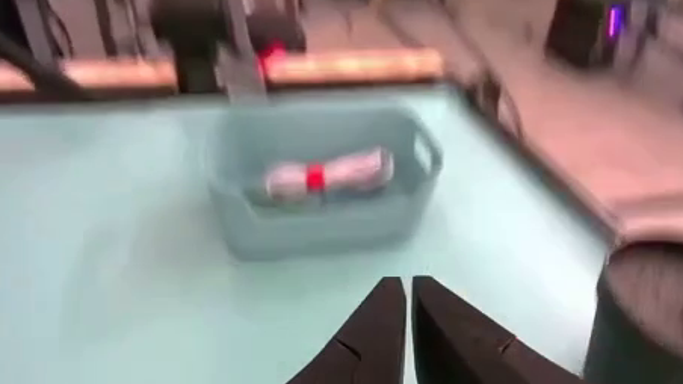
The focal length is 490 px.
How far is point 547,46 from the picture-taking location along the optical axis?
10.925 feet

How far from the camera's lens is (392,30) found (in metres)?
3.584

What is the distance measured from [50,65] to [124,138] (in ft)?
0.417

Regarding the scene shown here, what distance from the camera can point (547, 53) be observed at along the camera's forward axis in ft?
10.951

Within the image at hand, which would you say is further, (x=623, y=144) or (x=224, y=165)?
(x=623, y=144)

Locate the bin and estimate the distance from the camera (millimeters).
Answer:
(324,215), 394 millimeters

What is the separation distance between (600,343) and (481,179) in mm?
264

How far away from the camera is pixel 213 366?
326 mm

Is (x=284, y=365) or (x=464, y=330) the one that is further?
(x=284, y=365)

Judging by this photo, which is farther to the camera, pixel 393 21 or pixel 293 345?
pixel 393 21

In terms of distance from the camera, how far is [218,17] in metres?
0.592

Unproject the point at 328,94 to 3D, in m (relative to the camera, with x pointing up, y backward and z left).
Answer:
(0.133, -0.685, 0.016)

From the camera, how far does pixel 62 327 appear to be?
0.347 m

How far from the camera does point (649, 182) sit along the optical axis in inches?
82.56

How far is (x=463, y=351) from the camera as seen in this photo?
0.229 feet

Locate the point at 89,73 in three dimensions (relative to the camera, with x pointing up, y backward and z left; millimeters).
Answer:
(157, -680, 334)

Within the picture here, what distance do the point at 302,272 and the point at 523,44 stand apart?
3.614 meters

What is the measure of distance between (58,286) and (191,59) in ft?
1.090
